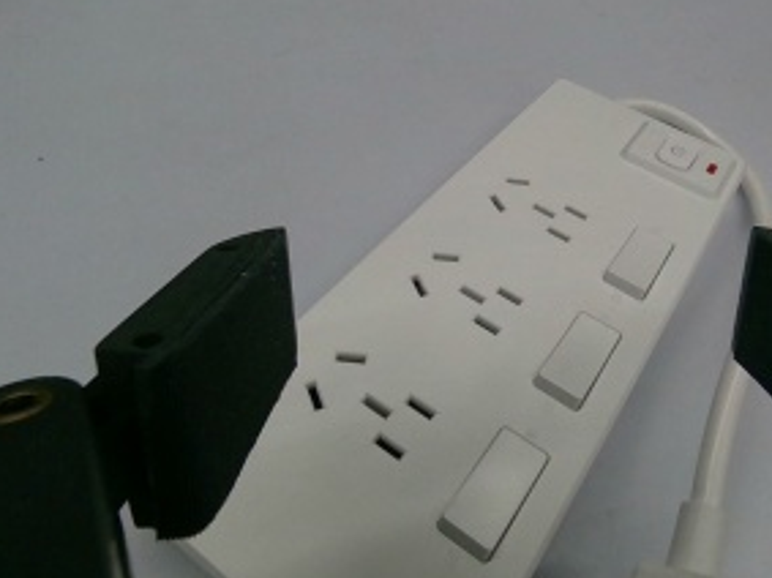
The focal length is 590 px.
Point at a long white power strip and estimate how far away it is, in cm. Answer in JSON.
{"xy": [500, 339], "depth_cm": 16.7}
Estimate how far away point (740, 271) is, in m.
0.226
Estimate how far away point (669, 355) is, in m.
0.199
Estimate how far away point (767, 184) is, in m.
0.258
